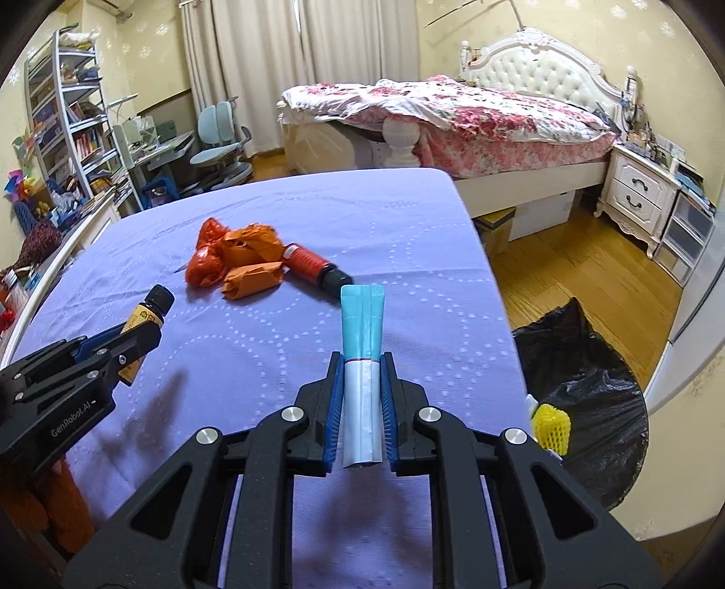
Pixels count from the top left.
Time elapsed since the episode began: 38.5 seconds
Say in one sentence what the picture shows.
The picture shows two robot grippers holding items over a cloth-covered table in a bedroom.
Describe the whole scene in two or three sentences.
A robot gripper holds a slim packet over a table with a lavender cloth, where a few orange and red items lie and a second gripper holds a small brown bottle on the left. A black plastic bag hangs open to the right of the table. Behind the table is a bedroom with a floral-covered bed, a white nightstand, a desk chair and cluttered shelves.
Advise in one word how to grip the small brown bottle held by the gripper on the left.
Gently
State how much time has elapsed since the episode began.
38.5 seconds have elapsed since the episode began.
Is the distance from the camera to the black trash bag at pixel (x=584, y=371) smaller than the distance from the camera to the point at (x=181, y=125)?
Yep.
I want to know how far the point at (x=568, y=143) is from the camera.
About 32.8 inches.
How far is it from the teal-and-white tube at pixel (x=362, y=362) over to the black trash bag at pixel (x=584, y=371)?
Approximately 14.9 inches.
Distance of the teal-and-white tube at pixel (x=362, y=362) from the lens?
Close to 4.6 inches.
